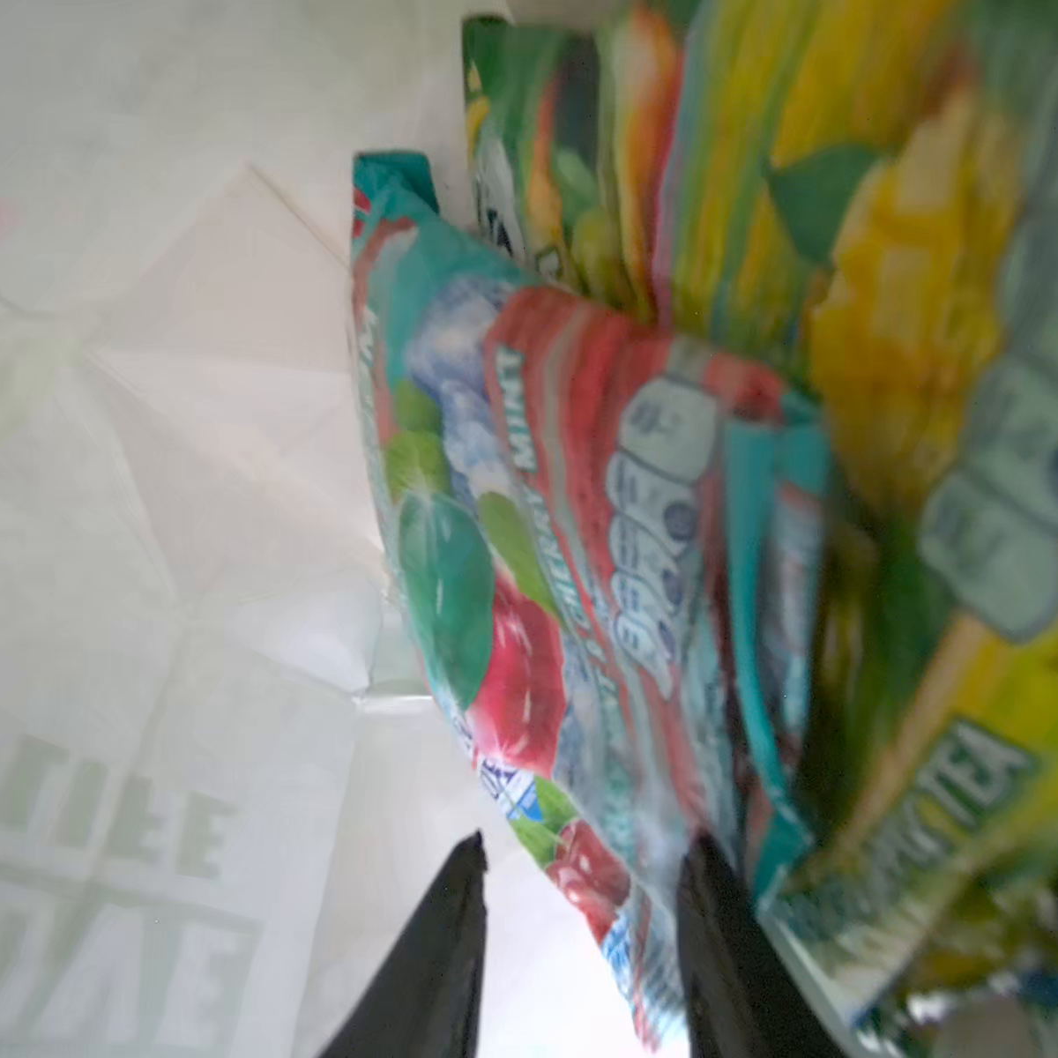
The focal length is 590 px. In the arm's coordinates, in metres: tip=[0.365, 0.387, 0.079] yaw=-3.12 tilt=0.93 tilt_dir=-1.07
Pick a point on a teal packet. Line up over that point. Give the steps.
Teal packet: at (550, 548)
Spot straight below the gripper: (606, 856)
Gap right in the image ≈ 0.007 m (measured parallel to the ground, though from here the point appears left of the landing spot)
Gap up in the image ≈ 0.045 m
Image right, in the arm's axes = (cos(yaw), sin(yaw)) = (cos(-3.12), sin(-3.12)) = (-1.000, -0.022)
Image up, in the arm's axes = (-sin(yaw), cos(yaw)) = (0.022, -1.000)
Move = gap right × image right + gap up × image up = 0.007 × (-1.000, -0.022) + 0.045 × (0.022, -1.000) = (-0.006, -0.045) m
New position = tip + move = (0.365, 0.387) + (-0.006, -0.045) = (0.359, 0.342) m
Length of the move = √((-0.006)² + (-0.045)²) = 0.045 m
Lined up to begin with (within 0.02 m)? 0.045 ≥ 0.02, so no
